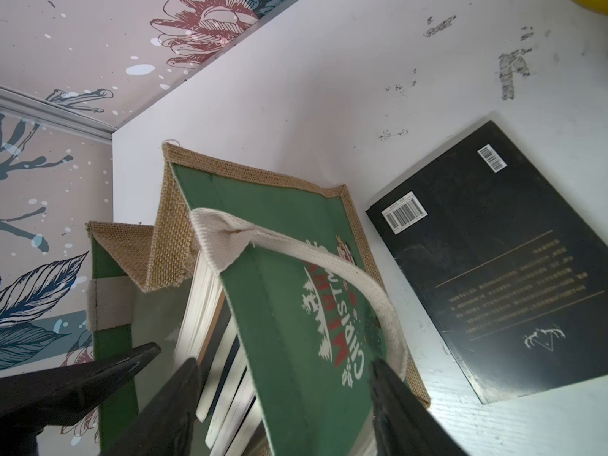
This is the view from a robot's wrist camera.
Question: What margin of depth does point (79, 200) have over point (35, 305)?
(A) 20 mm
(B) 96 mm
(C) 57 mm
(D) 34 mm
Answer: (B) 96 mm

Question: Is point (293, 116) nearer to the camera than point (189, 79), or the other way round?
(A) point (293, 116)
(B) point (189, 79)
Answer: (A) point (293, 116)

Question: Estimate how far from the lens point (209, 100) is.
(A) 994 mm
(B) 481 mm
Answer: (B) 481 mm

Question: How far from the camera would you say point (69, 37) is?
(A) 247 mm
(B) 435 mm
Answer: (B) 435 mm

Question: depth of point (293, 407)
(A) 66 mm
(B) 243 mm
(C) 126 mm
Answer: (C) 126 mm

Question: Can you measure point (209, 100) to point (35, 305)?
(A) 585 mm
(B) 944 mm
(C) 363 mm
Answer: (A) 585 mm

